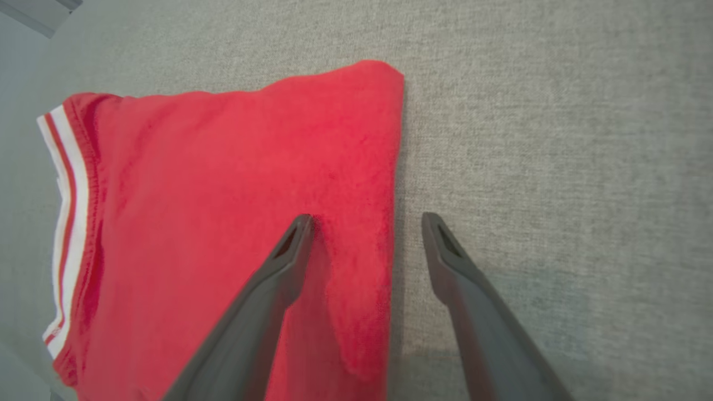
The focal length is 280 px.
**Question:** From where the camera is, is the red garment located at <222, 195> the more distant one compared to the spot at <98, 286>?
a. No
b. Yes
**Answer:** a. No

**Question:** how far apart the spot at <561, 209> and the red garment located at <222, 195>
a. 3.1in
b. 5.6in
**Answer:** b. 5.6in

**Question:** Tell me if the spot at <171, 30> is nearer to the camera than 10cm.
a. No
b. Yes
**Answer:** a. No

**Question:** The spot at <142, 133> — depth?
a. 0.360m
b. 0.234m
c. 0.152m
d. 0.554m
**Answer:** c. 0.152m

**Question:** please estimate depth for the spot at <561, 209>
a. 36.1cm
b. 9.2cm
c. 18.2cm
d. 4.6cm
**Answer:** b. 9.2cm

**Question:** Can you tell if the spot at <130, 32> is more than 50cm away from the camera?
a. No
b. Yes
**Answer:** a. No

